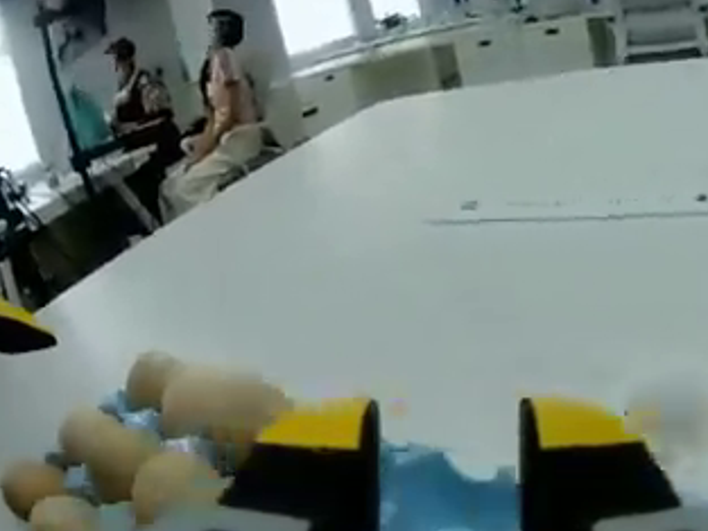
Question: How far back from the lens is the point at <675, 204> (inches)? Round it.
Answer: 12 in.

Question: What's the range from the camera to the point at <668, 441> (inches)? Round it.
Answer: 5 in.

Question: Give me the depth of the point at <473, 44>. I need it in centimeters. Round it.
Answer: 237 cm.

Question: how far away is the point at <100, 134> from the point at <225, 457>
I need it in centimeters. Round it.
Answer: 179 cm.

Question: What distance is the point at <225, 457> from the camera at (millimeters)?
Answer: 192 mm.

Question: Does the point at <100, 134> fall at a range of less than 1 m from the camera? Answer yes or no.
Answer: No.

